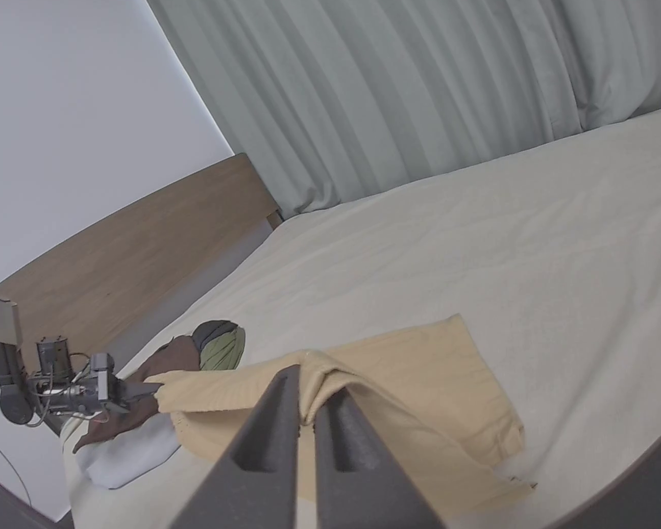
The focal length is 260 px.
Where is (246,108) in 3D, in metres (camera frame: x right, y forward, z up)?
(-0.426, 1.172, 0.796)

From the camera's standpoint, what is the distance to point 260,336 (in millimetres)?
614

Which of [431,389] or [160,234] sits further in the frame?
[160,234]

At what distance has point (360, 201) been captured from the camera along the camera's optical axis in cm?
121.0

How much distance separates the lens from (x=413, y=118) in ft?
3.091

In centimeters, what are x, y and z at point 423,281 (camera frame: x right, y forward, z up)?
(18.6, 52.0, -3.6)

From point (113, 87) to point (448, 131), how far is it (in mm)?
1560

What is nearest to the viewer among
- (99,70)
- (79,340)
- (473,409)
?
(473,409)

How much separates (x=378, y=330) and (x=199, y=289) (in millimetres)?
911

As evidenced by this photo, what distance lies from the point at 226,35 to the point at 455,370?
1.551 metres

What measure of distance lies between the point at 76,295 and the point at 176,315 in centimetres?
40.2

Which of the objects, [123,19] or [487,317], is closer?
[487,317]

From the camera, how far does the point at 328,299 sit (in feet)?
2.045

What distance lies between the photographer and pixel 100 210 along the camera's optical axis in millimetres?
816

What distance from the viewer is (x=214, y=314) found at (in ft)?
2.707

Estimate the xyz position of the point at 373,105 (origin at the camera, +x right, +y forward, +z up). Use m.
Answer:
(0.196, 0.993, 0.661)

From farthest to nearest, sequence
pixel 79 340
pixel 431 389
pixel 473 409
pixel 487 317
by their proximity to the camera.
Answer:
pixel 79 340
pixel 487 317
pixel 431 389
pixel 473 409

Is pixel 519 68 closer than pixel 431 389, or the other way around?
pixel 431 389

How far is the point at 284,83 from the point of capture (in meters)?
1.038

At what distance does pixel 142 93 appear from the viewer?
96.2 cm

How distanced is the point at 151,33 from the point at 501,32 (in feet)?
5.788

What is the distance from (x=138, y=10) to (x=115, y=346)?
6.027ft

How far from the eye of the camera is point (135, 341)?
84.2cm
